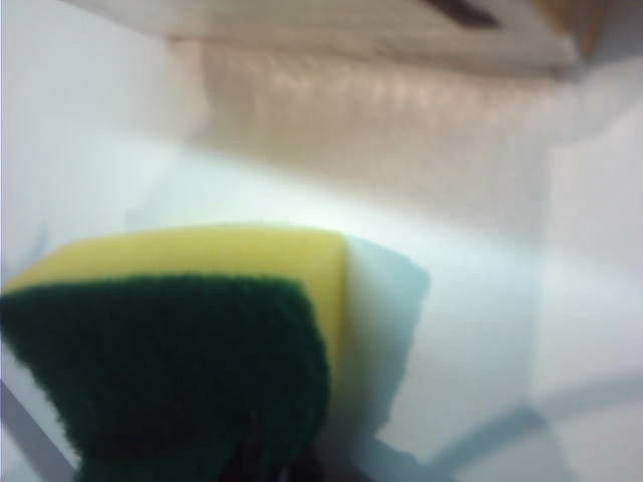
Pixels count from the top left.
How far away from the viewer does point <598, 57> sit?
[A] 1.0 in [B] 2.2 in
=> B
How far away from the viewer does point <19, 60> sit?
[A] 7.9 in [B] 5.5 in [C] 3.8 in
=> B
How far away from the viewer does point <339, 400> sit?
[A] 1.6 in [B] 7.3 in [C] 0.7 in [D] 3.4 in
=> D
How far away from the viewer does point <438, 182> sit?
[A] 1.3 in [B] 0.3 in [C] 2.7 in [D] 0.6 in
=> C
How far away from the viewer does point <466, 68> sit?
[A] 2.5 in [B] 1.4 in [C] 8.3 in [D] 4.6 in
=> A
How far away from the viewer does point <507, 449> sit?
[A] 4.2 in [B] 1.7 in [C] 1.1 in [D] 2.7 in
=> D
